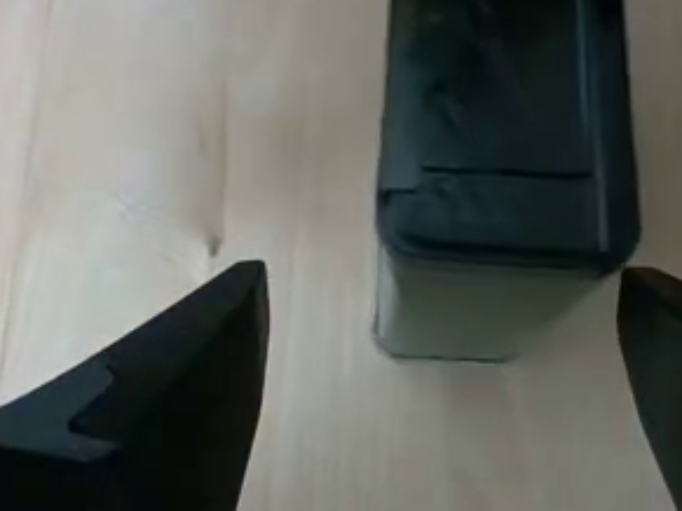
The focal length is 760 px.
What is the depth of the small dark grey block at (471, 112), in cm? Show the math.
True size ≈ 3.0 cm
Opposite edges: (382, 111), (628, 115)
Apparent size = √((628 − 382)² + (115 − 111)²) = 246 px
Depth = focal length × true size / apparent size = 760 × 3.0 / 246 = 9.3 cm
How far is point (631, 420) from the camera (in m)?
0.160
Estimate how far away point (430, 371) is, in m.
0.164
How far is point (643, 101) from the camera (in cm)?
19.3
